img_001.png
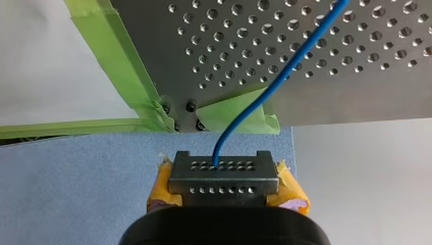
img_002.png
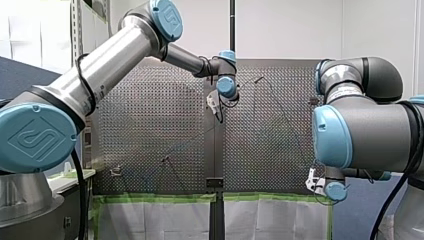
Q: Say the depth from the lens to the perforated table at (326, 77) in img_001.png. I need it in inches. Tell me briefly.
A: Roughly 10.8in from the viewpoint.
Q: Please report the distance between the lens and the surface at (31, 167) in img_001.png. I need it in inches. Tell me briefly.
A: The camera is 17.8in from the surface at (31, 167) in img_001.png.
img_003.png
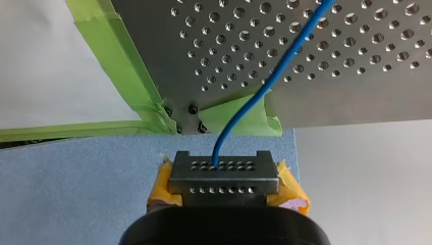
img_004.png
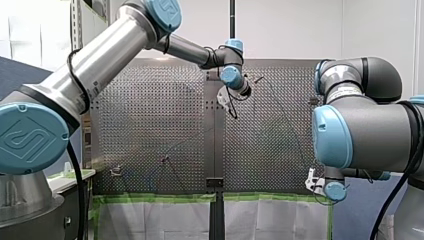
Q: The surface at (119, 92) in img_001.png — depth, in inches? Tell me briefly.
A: 13.0in.
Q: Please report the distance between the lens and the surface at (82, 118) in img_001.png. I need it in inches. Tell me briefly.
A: Roughly 15.1in from the viewpoint.
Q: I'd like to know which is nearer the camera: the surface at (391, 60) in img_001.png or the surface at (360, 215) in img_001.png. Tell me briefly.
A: The surface at (391, 60) in img_001.png is nearer the lens.
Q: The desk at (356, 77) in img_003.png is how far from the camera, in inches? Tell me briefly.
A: Around 10.6in.
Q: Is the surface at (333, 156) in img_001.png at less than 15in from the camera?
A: No
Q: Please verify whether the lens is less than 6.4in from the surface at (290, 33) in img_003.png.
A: No
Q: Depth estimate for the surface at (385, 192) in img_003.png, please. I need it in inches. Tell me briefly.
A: It's about 24.7in away.
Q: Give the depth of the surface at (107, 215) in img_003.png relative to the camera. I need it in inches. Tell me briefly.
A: Close to 19.6in.
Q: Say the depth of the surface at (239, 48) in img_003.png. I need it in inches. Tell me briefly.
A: About 10.5in.
